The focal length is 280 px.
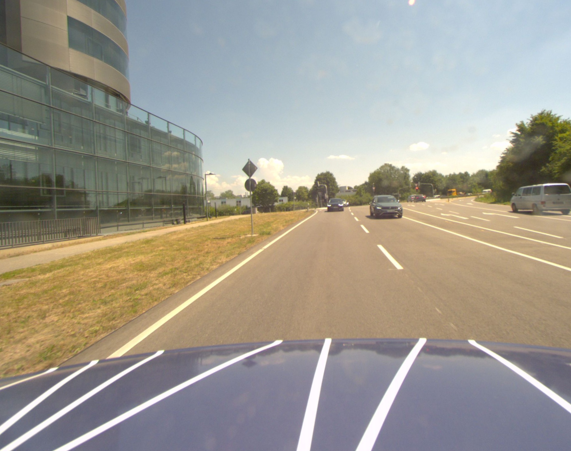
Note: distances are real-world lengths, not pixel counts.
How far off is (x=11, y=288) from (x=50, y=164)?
1140cm

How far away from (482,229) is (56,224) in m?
19.5

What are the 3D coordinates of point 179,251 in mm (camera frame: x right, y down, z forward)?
(-3712, 875, 11156)

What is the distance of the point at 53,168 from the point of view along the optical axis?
54.7 feet

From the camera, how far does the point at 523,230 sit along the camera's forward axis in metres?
9.84

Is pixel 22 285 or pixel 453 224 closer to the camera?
pixel 22 285

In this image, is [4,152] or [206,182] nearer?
[4,152]

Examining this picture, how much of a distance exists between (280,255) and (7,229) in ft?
47.9

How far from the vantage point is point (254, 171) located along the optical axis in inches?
501

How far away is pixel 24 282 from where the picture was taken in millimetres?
8930

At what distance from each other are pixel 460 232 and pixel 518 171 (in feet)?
123

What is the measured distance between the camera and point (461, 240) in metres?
8.87

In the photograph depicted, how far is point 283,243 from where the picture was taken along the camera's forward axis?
10.8 metres

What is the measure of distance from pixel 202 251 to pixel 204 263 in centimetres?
233

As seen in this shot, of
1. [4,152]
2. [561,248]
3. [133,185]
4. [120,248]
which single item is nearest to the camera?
[561,248]

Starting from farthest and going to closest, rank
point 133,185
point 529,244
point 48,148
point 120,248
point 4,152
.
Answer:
point 133,185, point 48,148, point 4,152, point 120,248, point 529,244

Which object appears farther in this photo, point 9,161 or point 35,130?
point 35,130

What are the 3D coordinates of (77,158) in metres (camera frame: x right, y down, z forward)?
(-12.26, -4.15, 18.80)

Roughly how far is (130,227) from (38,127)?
8.36 metres

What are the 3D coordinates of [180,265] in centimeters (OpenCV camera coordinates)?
(-284, 108, 865)

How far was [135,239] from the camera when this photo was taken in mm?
16540

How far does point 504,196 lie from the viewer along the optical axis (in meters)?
35.5

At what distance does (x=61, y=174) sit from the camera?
18.0m
